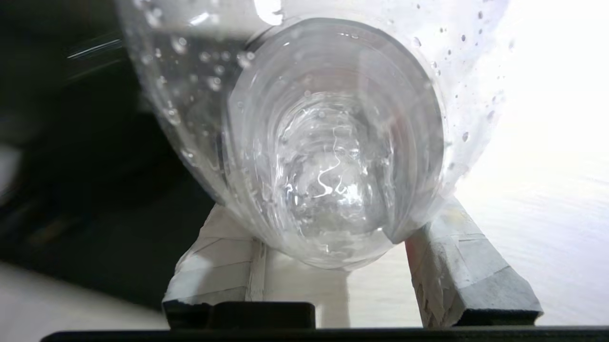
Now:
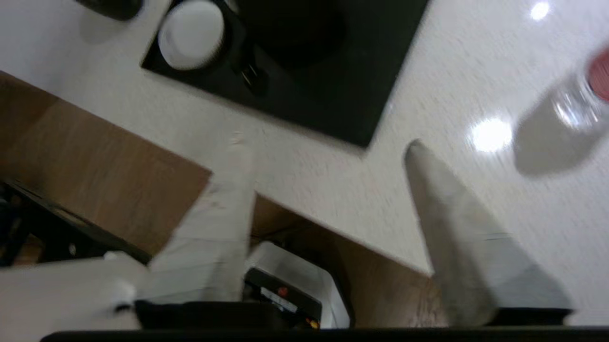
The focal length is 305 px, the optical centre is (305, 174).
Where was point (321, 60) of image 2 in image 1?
[149, 196]
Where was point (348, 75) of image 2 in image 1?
[190, 216]
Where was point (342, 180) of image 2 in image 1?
out of view
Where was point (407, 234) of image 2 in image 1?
out of view
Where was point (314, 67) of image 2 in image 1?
[140, 208]
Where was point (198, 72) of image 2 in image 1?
out of view
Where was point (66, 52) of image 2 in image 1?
out of view
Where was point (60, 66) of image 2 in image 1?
out of view
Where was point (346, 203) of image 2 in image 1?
out of view
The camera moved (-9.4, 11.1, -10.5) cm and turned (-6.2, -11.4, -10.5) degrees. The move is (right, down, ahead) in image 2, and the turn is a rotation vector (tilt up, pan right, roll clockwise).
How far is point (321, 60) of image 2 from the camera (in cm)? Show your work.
Match in image 1: (149, 196)
Lens distortion: small
Corrected for the turn = (149, 196) rotated by (6.2, 11.4, 10.5) degrees = (220, 141)
Disparity in x = 220 - 321 = -101 px
Pixels from centre = 220 - 305 = -85 px
Depth = (focal length × move right - pixels from centre × move ahead) / disparity = (305 × (-9.4) - (-85) × (-10.5)) / (-101) = (-2867 - 892.5) / (-101) = -3759.5 / (-101) = 37.2 cm
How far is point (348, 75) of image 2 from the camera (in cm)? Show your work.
Match in image 1: (190, 216)
Lens distortion: small
Corrected for the turn = (190, 216) rotated by (6.2, 11.4, 10.5) degrees = (253, 166)
Disparity in x = 253 - 348 = -95 px
Pixels from centre = 253 - 305 = -52 px
Depth = (focal length × move right - pixels from centre × move ahead) / disparity = (305 × (-9.4) - (-52) × (-10.5)) / (-95) = (-2867 - 546) / (-95) = -3413 / (-95) = 35.9 cm
